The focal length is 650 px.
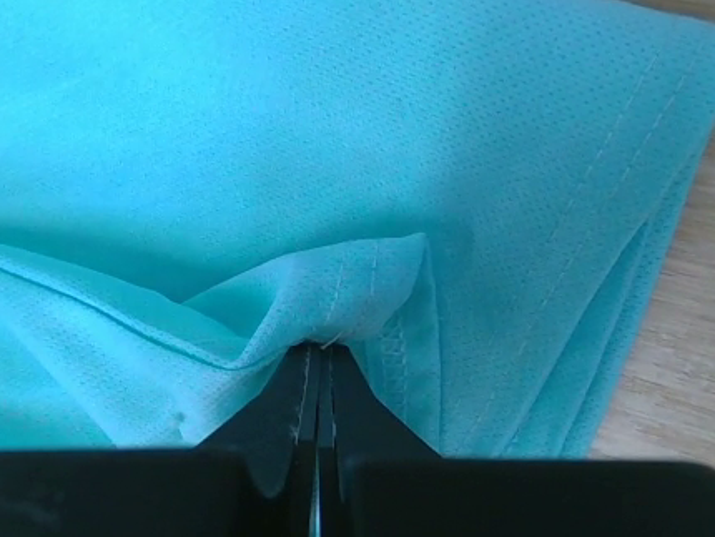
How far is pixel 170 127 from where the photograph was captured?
0.161 meters

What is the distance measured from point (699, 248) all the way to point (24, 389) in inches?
7.07

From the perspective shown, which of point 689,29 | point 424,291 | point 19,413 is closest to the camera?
point 689,29

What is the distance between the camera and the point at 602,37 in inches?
5.18

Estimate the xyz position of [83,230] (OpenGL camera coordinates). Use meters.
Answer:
(-0.075, 0.010, -0.175)

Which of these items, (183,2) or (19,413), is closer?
(183,2)

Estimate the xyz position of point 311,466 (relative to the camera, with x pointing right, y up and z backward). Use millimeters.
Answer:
(-6, -25, -81)

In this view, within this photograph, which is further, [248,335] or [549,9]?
[248,335]

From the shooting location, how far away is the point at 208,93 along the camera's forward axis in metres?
0.157

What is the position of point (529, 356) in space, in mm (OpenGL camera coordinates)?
(39, -20, -149)

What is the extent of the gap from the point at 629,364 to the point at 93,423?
14.1 cm

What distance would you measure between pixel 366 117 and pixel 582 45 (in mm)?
47

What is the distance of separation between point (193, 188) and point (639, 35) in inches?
4.15

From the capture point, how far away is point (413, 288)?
0.492 ft

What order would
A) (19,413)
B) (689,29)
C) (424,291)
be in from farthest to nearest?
(19,413)
(424,291)
(689,29)

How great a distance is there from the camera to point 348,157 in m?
0.151

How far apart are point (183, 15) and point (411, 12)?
0.055m

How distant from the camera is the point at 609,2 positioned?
0.426 feet

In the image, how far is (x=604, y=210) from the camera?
139mm

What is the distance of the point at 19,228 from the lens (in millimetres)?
180

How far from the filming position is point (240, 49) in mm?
152

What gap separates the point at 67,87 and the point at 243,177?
55 millimetres

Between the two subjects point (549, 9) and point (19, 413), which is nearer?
point (549, 9)
